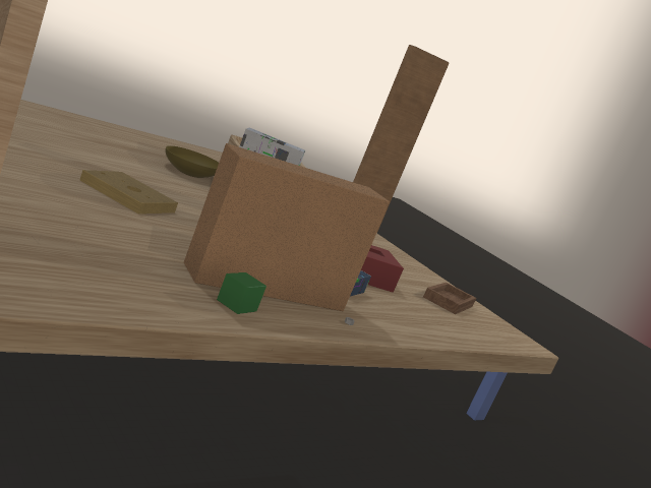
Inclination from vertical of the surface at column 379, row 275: 0 degrees
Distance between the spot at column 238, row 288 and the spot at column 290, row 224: 10 cm
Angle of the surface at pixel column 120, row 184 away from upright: 89 degrees
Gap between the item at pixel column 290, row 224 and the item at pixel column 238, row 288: 2 cm
